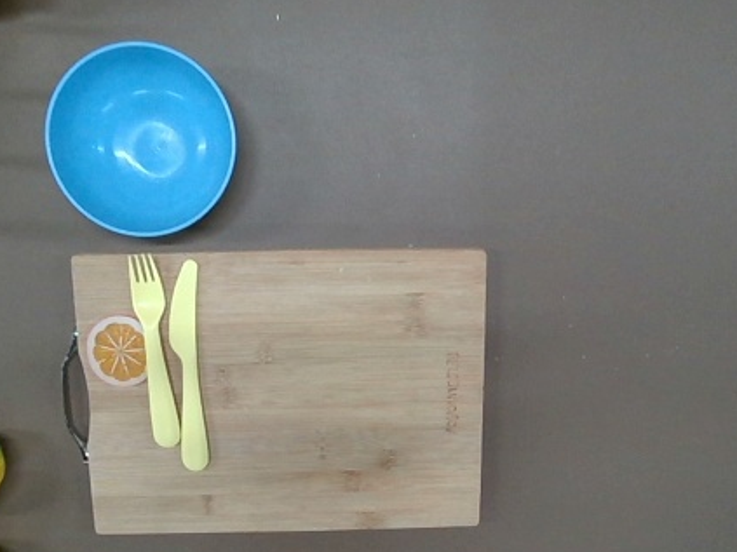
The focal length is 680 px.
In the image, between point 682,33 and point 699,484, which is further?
point 699,484

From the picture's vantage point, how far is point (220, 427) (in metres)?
0.546

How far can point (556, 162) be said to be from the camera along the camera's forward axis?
1.823ft

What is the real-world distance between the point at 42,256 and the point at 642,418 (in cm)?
52.0

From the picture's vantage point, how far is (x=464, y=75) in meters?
0.545

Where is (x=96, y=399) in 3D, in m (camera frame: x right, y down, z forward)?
(-0.222, 0.101, 0.537)

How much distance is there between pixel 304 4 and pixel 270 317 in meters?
0.243

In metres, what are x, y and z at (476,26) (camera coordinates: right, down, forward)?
(0.083, -0.192, 0.542)

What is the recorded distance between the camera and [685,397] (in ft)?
1.907

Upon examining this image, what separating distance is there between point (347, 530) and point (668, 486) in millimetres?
286

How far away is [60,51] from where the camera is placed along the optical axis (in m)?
0.524

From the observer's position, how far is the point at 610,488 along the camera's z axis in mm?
585

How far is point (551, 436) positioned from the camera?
0.577 metres

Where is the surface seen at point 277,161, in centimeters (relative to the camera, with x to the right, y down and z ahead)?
(-7.2, -9.0, 54.2)

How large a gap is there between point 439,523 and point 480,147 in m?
0.315

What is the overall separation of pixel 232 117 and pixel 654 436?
1.456 feet

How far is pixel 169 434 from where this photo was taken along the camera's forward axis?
21.17 inches

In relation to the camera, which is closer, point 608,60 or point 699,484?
point 608,60

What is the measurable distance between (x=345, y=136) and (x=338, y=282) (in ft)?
0.379

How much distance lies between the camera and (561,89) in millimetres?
550
